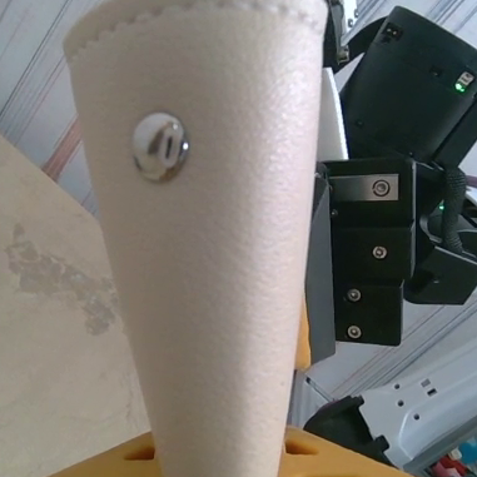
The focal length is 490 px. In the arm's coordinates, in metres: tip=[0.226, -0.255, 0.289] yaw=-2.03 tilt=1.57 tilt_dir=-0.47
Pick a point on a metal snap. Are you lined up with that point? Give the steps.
Metal snap: pixel (159, 143)
Where the gripper would land if lowered vertically: below the image
Error right in the image ≈ -0.043 m
Error up in the image ≈ -0.023 m, after correcting for the viewing angle (in raw pixels, the point is above the landing spot)
Image right, in the arm's axes = (cos(yaw), sin(yaw)) = (cos(-2.03), sin(-2.03)) = (-0.443, -0.896)
Image up, in the arm's axes = (-sin(yaw), cos(yaw)) = (0.896, -0.443)
Move = error right · image right + error up · image up = -0.043 · (-0.443, -0.896) + (-0.023) · (0.896, -0.443) = (-0.002, 0.049) m
Target = tip + move = (0.226, -0.255) + (-0.002, 0.049) = (0.224, -0.206) m
Distance to move = √((-0.002)² + 0.049²) = 0.049 m
Lined up (within 0.02 m)? 0.049 ≥ 0.02, so no
